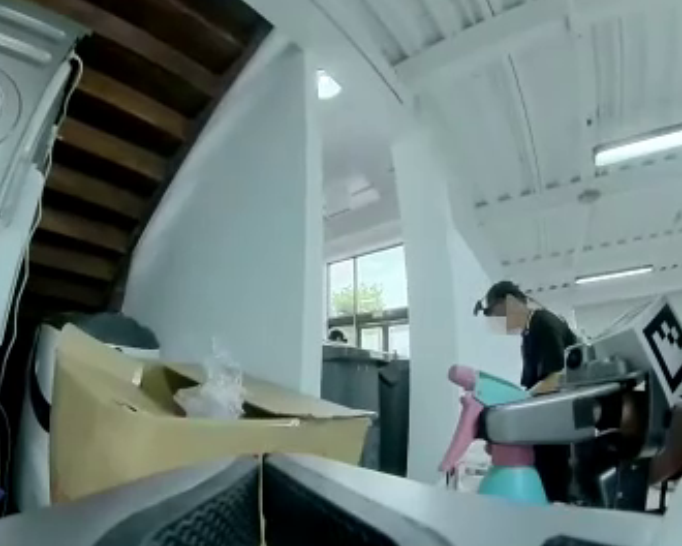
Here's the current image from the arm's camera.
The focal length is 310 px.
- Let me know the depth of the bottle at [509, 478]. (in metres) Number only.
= 0.19
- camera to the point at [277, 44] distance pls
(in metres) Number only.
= 1.52
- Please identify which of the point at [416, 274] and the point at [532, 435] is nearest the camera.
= point at [532, 435]
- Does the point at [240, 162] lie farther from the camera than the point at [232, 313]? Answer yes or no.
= Yes
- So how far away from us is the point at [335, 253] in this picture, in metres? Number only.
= 4.47
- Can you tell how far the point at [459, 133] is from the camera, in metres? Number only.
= 2.34
